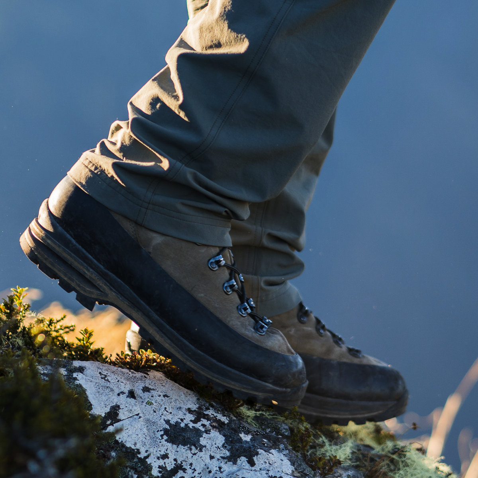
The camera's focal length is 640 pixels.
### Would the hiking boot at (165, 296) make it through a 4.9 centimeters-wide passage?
no

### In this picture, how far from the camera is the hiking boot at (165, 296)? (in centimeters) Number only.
59.5

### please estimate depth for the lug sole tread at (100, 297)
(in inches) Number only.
23.7

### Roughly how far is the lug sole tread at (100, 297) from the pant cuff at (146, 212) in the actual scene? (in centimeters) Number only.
9.3

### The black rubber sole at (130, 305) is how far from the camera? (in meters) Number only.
0.601

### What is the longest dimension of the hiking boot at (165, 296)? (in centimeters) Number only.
29.7

